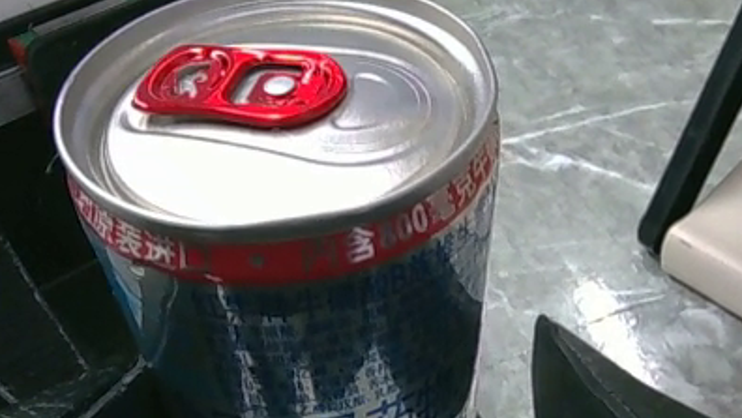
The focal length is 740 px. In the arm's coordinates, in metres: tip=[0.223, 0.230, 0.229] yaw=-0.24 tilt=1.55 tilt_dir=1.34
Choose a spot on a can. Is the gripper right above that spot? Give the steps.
Can: at (278, 145)
Going straight down, the gripper lands at: (364, 336)
Error right in the picture ~ 0.018 m (measured in the arm's xy plane; from this camera angle, the point appears left of the landing spot)
Error up in the picture ~ -0.020 m (measured in the arm's xy plane; from this camera angle, the point appears above the landing spot)
Picture right, in the arm's axes = (cos(yaw), sin(yaw)) = (cos(-0.24), sin(-0.24)) = (0.971, -0.238)
Picture up, in the arm's axes = (-sin(yaw), cos(yaw)) = (0.238, 0.971)
Move = error right * picture right + error up * picture up = 0.018 * (0.971, -0.238) + (-0.020) * (0.238, 0.971) = (0.013, -0.024) m
New position = tip + move = (0.223, 0.230) + (0.013, -0.024) = (0.236, 0.206) m
Distance to move = sqrt(0.013**2 + (-0.024)**2) = 0.027 m
Lined up (within 0.02 m)? 0.027 >= 0.02, so no
